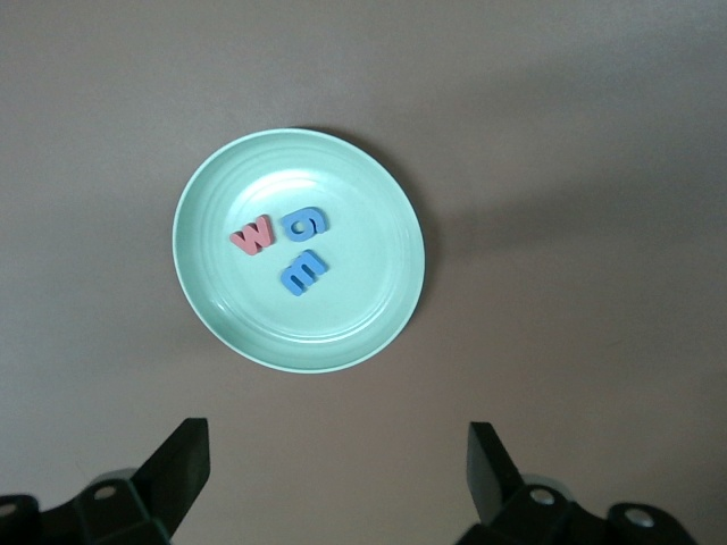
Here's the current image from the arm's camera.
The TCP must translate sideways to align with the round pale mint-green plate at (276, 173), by 2.3 inches to the left.
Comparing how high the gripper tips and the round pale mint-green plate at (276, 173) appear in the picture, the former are lower.
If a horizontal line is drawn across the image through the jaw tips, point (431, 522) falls below it.
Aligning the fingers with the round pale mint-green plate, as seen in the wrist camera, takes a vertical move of 5.0 inches up.
